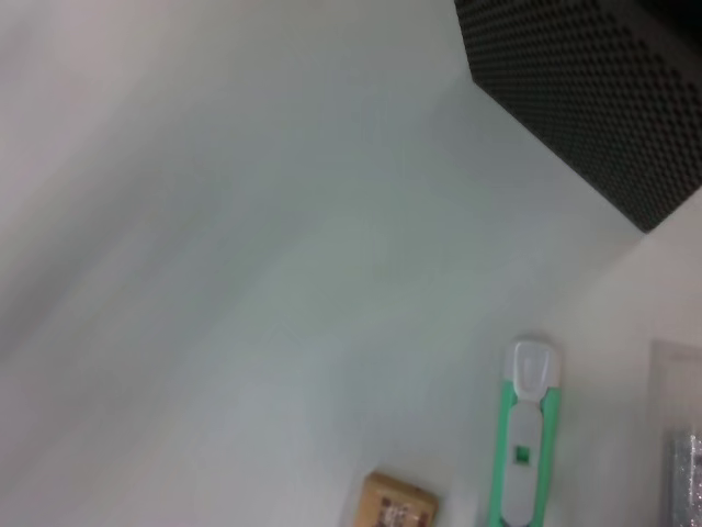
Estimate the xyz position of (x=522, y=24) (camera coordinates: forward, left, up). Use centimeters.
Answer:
(13.3, -3.3, 4.8)

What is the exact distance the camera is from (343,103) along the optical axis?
0.214 metres

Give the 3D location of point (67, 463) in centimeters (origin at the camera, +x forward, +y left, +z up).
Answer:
(22.4, 9.7, -6.7)

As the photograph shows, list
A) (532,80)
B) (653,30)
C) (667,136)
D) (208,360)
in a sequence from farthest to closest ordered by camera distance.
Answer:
(208,360), (532,80), (667,136), (653,30)

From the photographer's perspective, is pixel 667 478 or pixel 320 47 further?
pixel 320 47

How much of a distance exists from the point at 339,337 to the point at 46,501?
4.54 inches

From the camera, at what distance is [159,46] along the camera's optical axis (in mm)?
232

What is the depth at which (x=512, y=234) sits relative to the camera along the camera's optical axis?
196mm

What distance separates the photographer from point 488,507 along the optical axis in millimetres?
190

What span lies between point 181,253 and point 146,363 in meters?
0.038

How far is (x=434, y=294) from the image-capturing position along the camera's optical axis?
0.656 feet

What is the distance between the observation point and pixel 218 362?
0.215 m

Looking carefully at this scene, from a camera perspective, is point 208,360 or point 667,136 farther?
point 208,360

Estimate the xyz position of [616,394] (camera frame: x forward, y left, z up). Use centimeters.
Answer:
(18.5, -7.1, -3.6)

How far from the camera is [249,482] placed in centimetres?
20.8

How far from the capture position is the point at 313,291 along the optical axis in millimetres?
210

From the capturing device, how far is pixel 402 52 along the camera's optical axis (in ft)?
0.691

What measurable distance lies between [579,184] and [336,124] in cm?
7.7

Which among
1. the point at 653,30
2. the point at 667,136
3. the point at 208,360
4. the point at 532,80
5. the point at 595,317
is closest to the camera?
the point at 653,30

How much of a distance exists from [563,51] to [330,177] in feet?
0.322

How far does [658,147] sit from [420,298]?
89 mm

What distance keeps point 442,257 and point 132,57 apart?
13.0cm

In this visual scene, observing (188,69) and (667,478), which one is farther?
(188,69)
